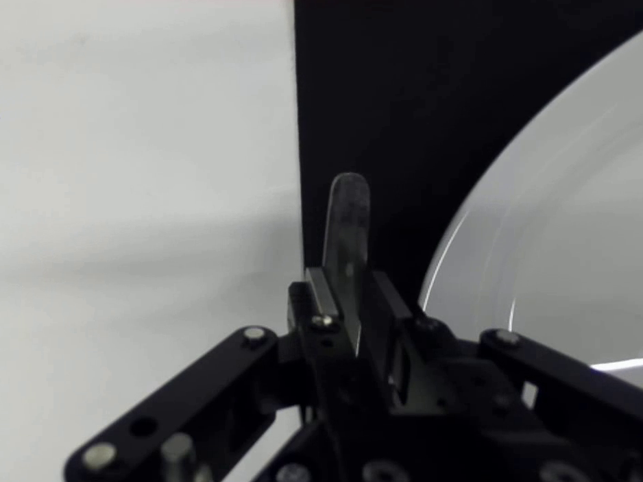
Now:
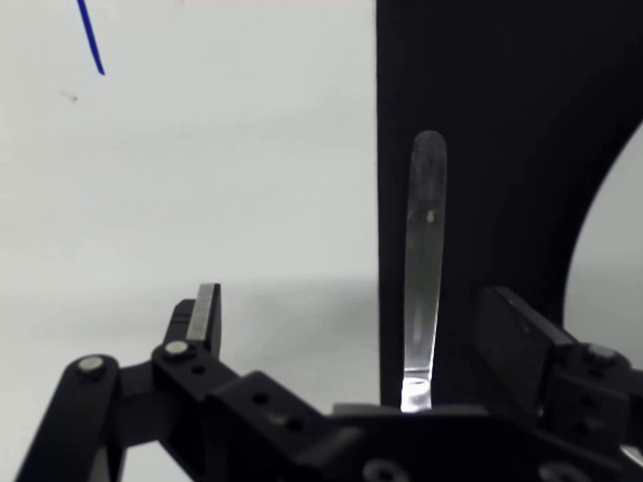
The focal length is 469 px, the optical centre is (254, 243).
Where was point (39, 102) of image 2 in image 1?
out of view
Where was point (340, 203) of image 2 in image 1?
[264, 244]
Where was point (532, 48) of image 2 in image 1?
[449, 96]
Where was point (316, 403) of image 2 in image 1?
hidden
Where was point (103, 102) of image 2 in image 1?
[0, 145]
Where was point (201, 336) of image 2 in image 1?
on the gripper
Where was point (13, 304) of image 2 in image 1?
out of view
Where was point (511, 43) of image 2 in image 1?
[428, 91]
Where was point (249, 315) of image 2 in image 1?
[177, 350]
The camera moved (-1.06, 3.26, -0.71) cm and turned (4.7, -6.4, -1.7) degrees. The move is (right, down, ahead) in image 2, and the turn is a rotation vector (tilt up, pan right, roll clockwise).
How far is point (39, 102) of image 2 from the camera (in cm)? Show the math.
Match in image 1: out of view, so can't triangulate
Depth by eye ≈ 18.7 cm
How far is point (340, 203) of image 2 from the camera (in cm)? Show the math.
Match in image 1: (264, 244)
Lens distortion: small
Without the rotation = (264, 244) rotated by (-4.7, 6.4, 1.7) degrees = (316, 284)
Shift in y = 284 - 203 = 81 px
Pixels from centre = 284 - 243 = 41 px
Depth = (focal length · move down - pixels from centre · move ahead) / shift = (469 · 3.26 - 41 · (-0.71)) / 81 = (1528.94 - (-29.11)) / 81 = 1558.05 / 81 = 19.2 cm
